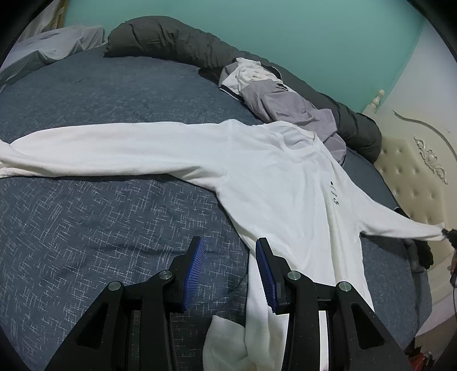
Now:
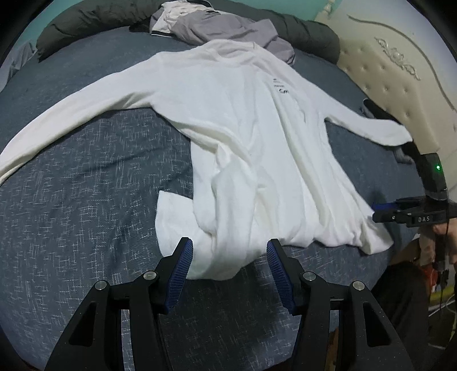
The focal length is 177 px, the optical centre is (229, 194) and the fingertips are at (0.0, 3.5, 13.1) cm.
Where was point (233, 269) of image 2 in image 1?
out of view
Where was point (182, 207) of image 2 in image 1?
[234, 335]
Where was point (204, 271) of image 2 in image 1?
out of view
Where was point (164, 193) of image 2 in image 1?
[218, 318]
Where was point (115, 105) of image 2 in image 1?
[174, 171]
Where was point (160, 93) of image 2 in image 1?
[227, 179]
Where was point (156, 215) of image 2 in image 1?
[206, 341]
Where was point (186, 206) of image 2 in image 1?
[238, 334]
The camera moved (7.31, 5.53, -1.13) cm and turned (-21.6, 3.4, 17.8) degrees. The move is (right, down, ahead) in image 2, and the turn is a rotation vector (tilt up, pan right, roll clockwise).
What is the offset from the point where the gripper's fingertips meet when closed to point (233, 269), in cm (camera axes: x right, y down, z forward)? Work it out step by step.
Match in image 1: out of view, so can't triangulate
Estimated depth ~ 15.6 cm
Right of the camera ~ 0.3 cm
Down from the camera ~ 7.1 cm
From the fingertips = (right, down, depth) - fingertips = (0.3, 7.1, 15.6) - (0.0, 3.5, 13.1) = (0.3, 3.6, 2.5) cm
Would the fingertips close on that exact spot? no
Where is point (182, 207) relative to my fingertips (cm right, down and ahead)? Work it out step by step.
Match in image 1: (234, 335)
Lens distortion: too large to triangulate
Estimated depth ~ 17.4 cm
Right of the camera = (x - centre x) * depth / focal length = (182 - 229) * 17.4 / 177 = -4.6 cm
Down from the camera = (y - centre y) * depth / focal length = (207 - 194) * 17.4 / 177 = 1.3 cm
From the fingertips = (right, down, depth) - fingertips = (-4.6, 1.3, 17.4) - (0.0, 3.5, 13.1) = (-4.6, -2.2, 4.3) cm
Would the fingertips close on that exact spot? no
